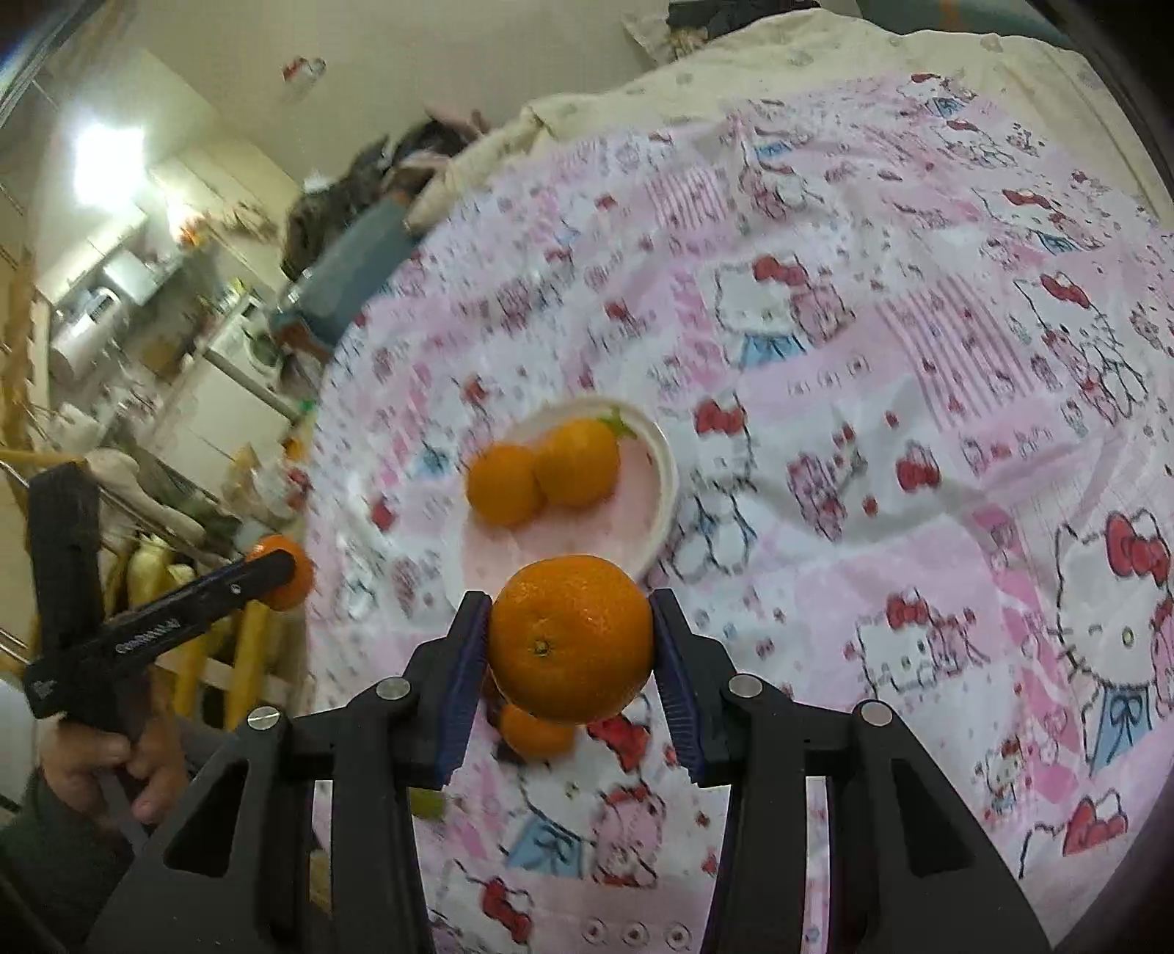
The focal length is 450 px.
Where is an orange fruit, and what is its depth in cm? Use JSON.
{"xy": [569, 621], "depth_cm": 10.4}
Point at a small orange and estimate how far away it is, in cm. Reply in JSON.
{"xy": [503, 492], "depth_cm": 33.1}
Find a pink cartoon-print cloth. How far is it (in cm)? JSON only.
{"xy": [894, 332], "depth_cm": 22.3}
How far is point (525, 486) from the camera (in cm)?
33.3
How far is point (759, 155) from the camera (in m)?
0.40
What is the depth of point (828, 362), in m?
0.26
